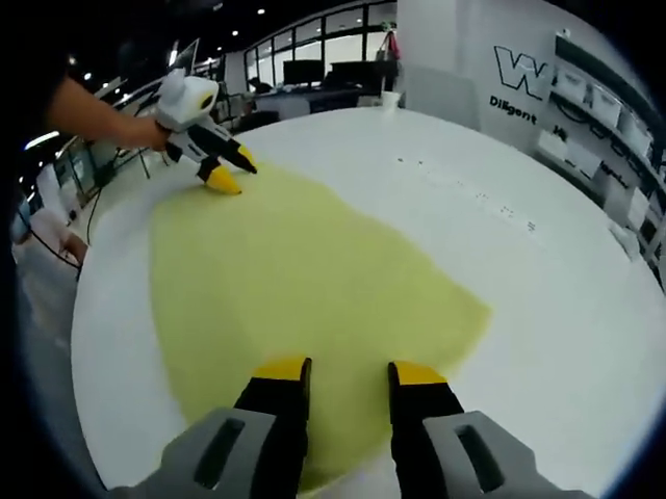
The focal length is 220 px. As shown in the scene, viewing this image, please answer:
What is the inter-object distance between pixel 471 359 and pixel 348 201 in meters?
0.193

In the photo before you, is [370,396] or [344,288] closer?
[370,396]

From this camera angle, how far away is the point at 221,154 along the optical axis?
10.55 inches

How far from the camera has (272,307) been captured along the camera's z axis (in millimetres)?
143

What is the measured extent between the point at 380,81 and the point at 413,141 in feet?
7.397

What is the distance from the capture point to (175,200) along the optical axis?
0.871ft

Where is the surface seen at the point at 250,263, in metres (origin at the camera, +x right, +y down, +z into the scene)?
(-0.079, 0.003, 0.170)

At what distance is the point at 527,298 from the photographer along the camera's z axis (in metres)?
0.147

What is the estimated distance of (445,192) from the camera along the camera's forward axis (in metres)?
0.259

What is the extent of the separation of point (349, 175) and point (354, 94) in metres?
2.196

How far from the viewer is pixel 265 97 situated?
6.370ft

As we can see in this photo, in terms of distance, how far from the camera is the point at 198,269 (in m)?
0.168

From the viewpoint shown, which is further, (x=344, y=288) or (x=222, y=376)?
(x=344, y=288)

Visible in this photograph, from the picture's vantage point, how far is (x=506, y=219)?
226 millimetres

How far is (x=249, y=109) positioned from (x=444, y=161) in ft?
15.334

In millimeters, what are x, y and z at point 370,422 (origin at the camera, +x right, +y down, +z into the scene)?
(13, 86, 93)

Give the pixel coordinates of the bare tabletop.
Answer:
(541, 281)

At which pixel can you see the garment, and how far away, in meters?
[291,281], 0.159 meters

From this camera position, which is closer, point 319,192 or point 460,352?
point 460,352
